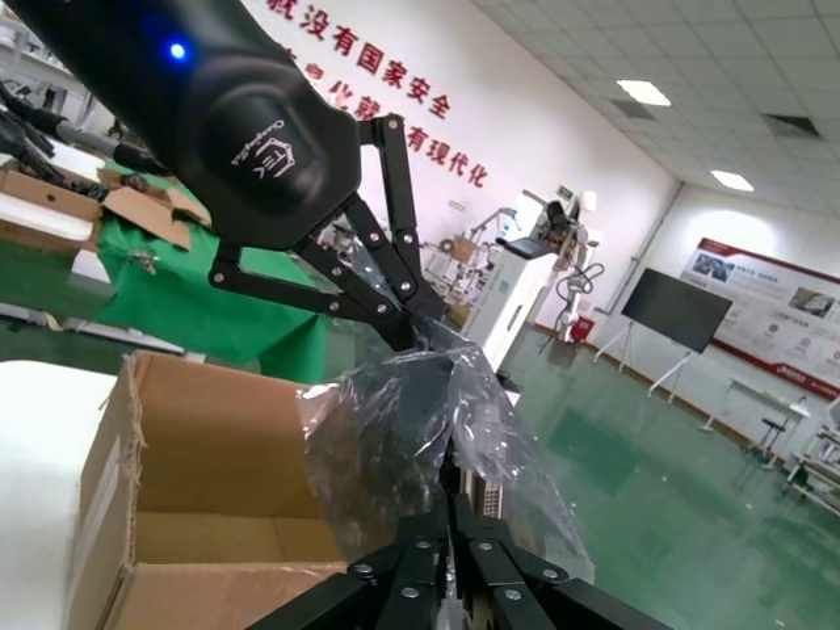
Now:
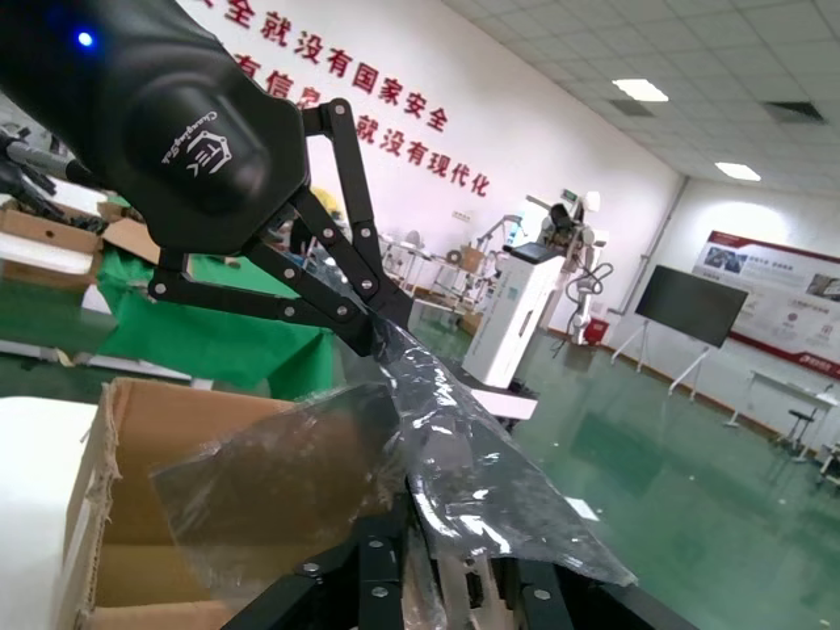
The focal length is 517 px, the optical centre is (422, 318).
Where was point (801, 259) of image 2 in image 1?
[786, 271]
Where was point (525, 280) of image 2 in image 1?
[517, 274]
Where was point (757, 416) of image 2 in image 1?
[732, 423]
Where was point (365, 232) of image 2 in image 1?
[408, 239]
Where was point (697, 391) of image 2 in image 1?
[676, 395]
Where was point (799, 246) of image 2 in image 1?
[786, 258]
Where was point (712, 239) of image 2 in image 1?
[701, 246]
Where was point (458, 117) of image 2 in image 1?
[461, 106]
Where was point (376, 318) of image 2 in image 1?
[413, 317]
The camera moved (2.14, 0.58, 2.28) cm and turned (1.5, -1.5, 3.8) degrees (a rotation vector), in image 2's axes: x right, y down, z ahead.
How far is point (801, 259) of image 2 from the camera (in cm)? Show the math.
Same point in image 1: (786, 271)
Lens distortion: small
Corrected for the turn = (786, 271) rotated by (-1.5, 1.5, -3.8) degrees = (802, 259)
Parallax in x = 802 - 801 = 1 px, too small to triangulate
Estimated depth ~ 594.8 cm
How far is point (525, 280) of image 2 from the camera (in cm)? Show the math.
Same point in image 1: (517, 274)
Lens distortion: small
Corrected for the turn = (517, 274) rotated by (-1.5, 1.5, -3.8) degrees = (528, 281)
Parallax in x = 528 - 525 = 3 px, too small to triangulate
Estimated depth ~ 301.4 cm
